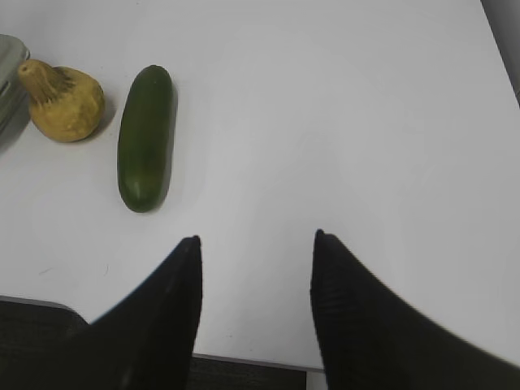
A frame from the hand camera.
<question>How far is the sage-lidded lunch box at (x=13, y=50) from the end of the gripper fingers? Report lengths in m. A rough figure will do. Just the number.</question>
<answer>0.40</answer>
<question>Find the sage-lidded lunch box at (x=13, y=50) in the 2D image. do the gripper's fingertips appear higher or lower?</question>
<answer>lower</answer>
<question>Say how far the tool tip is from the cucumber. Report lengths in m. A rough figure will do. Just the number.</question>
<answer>0.28</answer>
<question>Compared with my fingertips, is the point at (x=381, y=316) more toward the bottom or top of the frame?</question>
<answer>bottom</answer>
